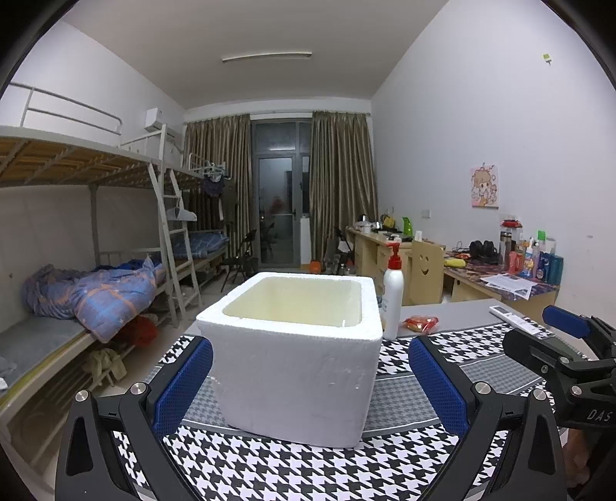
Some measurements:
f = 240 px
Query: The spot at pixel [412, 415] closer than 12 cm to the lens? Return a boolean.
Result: False
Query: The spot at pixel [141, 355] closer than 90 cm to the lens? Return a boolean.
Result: False
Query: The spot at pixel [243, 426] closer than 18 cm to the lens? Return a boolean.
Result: False
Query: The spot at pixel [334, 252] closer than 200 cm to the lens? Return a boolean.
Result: False
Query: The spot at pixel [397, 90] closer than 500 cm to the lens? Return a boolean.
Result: True
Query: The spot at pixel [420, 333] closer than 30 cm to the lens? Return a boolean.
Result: False
